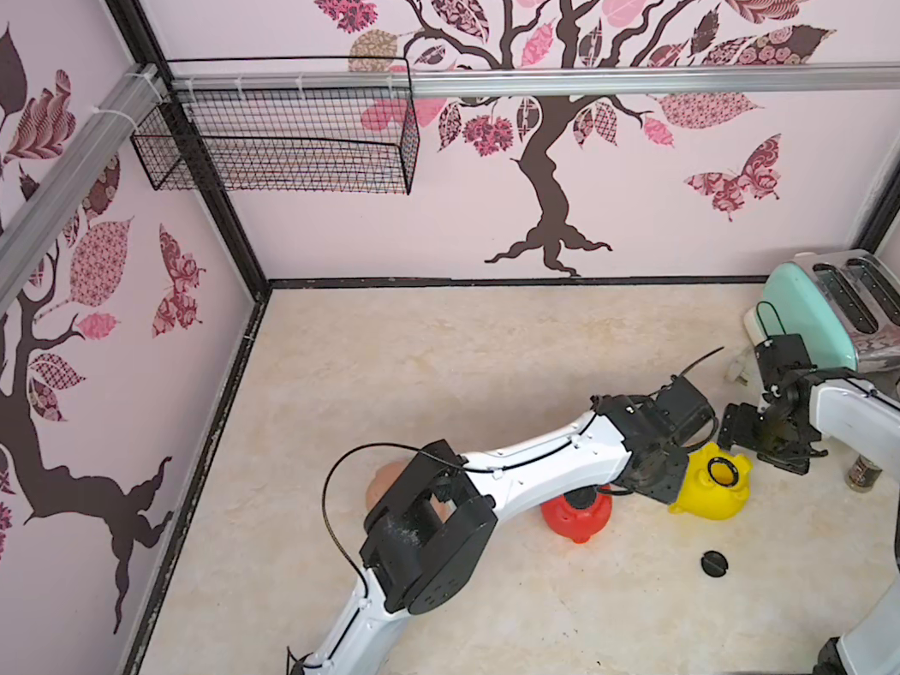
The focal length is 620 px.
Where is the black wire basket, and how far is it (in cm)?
(221, 127), 96.7 cm
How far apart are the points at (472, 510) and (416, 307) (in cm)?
76.0
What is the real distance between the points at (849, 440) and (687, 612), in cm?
35.5
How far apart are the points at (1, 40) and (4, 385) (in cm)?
36.9
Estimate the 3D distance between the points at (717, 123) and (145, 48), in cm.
87.2
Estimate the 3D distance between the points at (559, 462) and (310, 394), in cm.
63.7
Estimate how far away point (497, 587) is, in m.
0.862
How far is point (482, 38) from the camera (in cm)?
91.9
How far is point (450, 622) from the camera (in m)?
0.831
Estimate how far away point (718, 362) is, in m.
1.107
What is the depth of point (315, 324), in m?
1.174
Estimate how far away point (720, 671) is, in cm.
79.8
